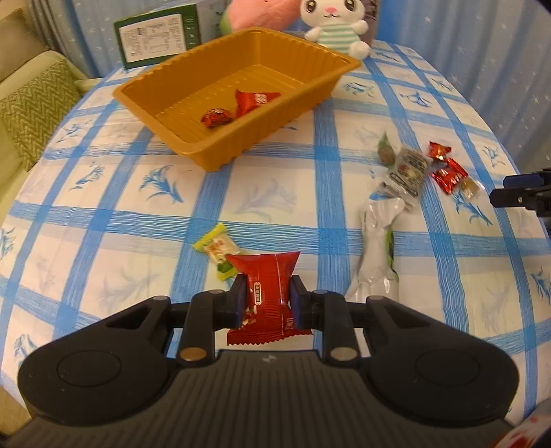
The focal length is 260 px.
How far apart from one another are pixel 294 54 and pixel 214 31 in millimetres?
282

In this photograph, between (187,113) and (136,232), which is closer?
(136,232)

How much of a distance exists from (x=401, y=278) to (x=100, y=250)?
28.3cm

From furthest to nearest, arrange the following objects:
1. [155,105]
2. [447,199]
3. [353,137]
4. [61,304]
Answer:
[155,105] → [353,137] → [447,199] → [61,304]

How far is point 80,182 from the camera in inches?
10.53

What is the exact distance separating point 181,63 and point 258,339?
36.4 cm

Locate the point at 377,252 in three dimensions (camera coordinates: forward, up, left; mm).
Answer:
(185, -26, -84)

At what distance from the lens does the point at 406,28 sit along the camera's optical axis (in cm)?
52.3

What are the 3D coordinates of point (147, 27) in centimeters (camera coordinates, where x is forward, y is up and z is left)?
(38.1, 39.9, 25.3)

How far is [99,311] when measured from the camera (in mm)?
181

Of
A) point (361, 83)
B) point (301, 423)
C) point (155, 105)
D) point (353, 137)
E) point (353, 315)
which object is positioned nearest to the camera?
point (301, 423)

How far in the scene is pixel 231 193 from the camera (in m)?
0.251

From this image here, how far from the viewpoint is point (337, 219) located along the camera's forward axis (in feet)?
0.762

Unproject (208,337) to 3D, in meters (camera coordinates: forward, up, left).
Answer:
(0.068, -0.035, 0.018)

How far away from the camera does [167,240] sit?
0.222 metres

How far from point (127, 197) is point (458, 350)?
0.968 ft

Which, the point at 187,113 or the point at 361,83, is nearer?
the point at 187,113

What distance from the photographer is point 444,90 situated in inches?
15.61

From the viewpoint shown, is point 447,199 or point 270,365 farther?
point 447,199

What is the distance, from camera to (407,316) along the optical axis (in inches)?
2.98

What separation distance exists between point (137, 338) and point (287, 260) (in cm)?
10.1

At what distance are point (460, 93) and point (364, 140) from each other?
64.5 centimetres

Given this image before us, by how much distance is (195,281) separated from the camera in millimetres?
201
